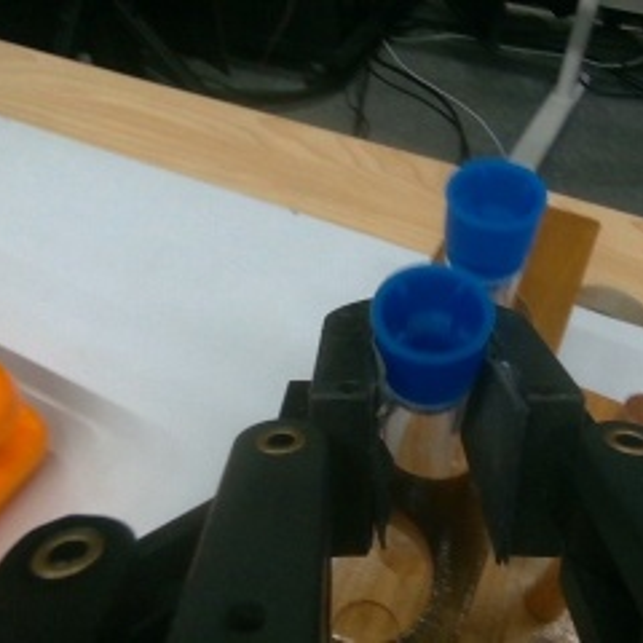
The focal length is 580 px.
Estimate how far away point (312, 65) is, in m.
1.491
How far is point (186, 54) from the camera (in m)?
1.400
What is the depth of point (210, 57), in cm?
140.1
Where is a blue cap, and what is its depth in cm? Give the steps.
Location: (496, 191)
Edge pixels: (449, 203), (535, 235)
Apparent size = sqrt((535 - 449)^2 + (235 - 203)^2) = 92 px
True size: about 1.5 cm
Distance from the camera = focal length * true size / apparent size = 580 * 1.5 / 92 = 9.5 cm
